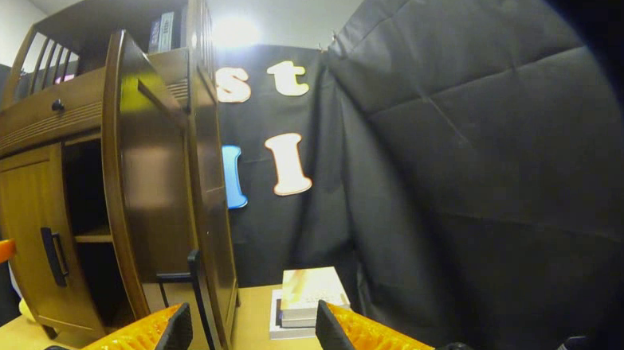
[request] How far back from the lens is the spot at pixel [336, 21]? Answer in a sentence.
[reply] I'd estimate 1310 millimetres.
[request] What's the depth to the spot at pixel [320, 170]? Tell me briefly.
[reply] 1270 millimetres.
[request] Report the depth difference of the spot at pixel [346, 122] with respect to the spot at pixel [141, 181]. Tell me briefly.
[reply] 1120 millimetres more distance.
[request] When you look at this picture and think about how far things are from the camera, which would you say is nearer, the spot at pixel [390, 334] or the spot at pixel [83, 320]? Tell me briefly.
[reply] Should be the spot at pixel [390, 334].
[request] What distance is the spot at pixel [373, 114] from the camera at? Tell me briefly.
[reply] About 1022 millimetres.
